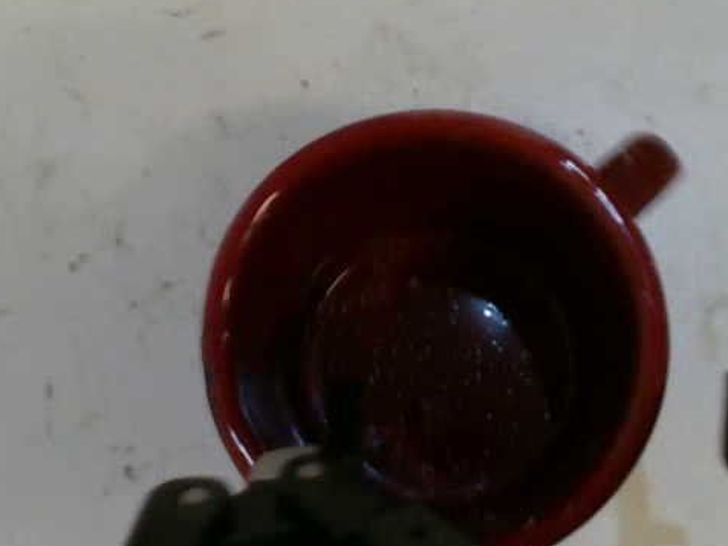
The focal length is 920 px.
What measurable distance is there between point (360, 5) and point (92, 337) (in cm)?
13.6

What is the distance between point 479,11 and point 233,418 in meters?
0.163

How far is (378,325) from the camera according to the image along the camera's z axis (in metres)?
0.264

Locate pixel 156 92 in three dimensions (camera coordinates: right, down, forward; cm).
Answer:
(-6.8, -5.9, 30.3)

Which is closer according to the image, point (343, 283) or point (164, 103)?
point (343, 283)

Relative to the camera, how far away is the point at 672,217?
278 mm

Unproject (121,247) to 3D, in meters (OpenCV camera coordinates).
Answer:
(-0.077, -0.008, 0.296)

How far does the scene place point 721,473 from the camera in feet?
0.873

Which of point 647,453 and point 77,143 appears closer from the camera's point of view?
point 647,453

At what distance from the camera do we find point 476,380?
0.260 metres

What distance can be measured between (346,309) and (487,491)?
6.3 centimetres

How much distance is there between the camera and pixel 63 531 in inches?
11.14

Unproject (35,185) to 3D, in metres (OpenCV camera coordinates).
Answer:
(-0.106, -0.028, 0.303)

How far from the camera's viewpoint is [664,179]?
0.913 ft

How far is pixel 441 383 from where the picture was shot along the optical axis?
0.261m

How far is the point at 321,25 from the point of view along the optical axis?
0.300 metres

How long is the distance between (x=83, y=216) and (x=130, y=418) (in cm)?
6.7

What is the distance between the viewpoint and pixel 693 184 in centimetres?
27.9

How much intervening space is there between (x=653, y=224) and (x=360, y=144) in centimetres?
11.1

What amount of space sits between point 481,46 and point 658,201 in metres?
0.074

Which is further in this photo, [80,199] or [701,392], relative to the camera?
[80,199]
